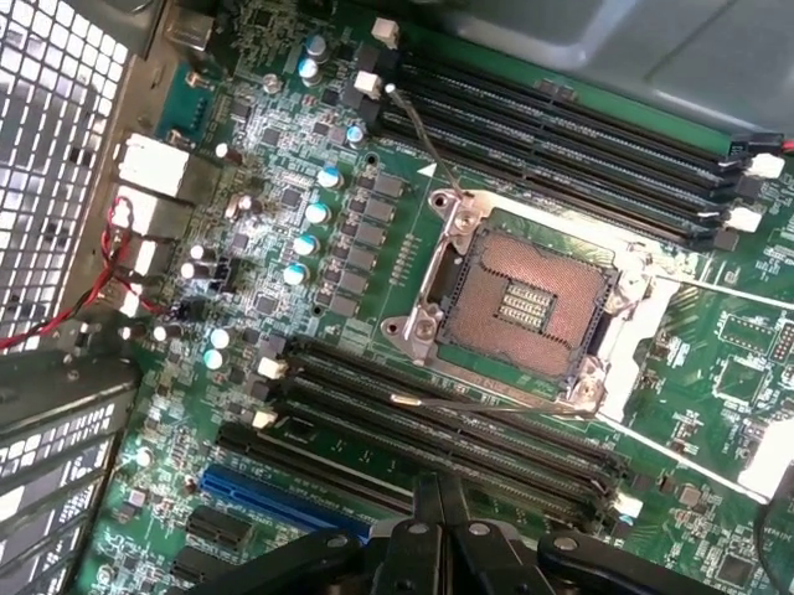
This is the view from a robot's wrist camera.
Q: Hey, how wide's the CPU socket at pixel (530, 310), in millimetres?
A: 87 mm, roughly.
Q: Tell me the distance between the green motherboard at pixel (715, 381) and the CPU socket at pixel (530, 310). Report lengths in millimetres.
A: Straight line: 81 mm.
